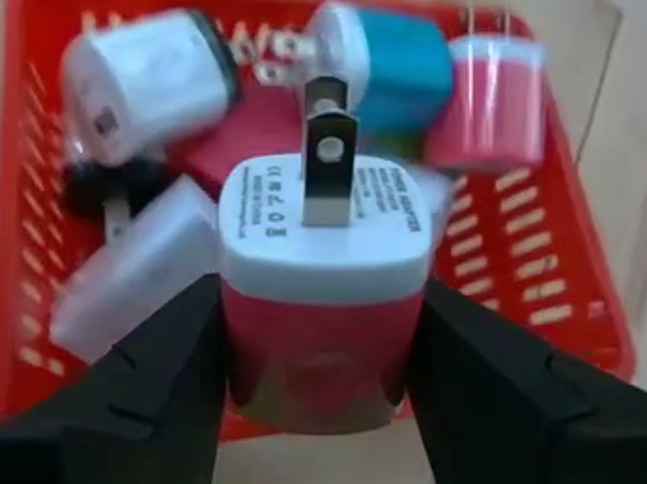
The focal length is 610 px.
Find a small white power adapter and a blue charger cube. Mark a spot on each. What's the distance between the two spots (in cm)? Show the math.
Small white power adapter: at (324, 217), depth ≈ 8.2 cm
Blue charger cube: at (382, 45), depth ≈ 15.5 cm
Offset in the image plane ≈ 4.6 cm
Depth offset = 15.5 - 8.2 = 7.3 cm
Distance = sqrt(offset in the image plane^2 + depth offset^2) = sqrt(4.6^2 + 7.3^2) = 8.6 cm
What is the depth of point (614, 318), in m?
0.15
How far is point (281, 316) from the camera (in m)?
0.08
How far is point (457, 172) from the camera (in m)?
0.17
